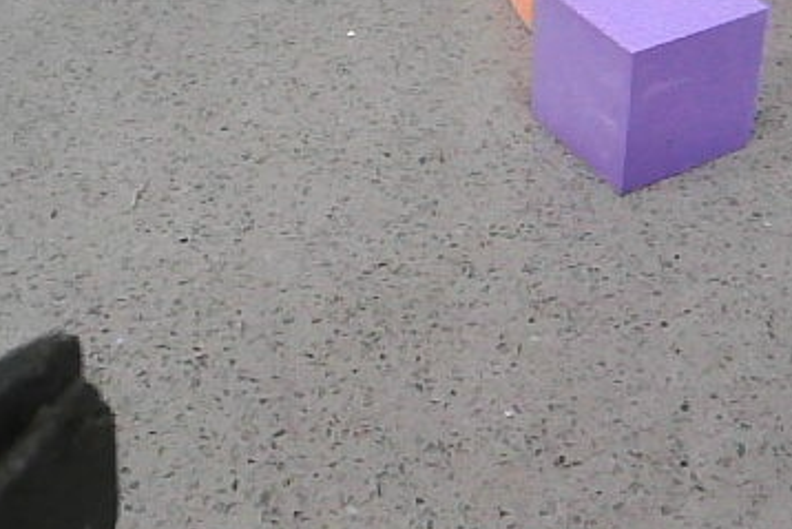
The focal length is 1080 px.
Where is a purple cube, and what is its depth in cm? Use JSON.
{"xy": [649, 43], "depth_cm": 35.3}
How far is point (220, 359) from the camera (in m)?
0.320
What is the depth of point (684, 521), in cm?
27.8
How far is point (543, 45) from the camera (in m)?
0.398
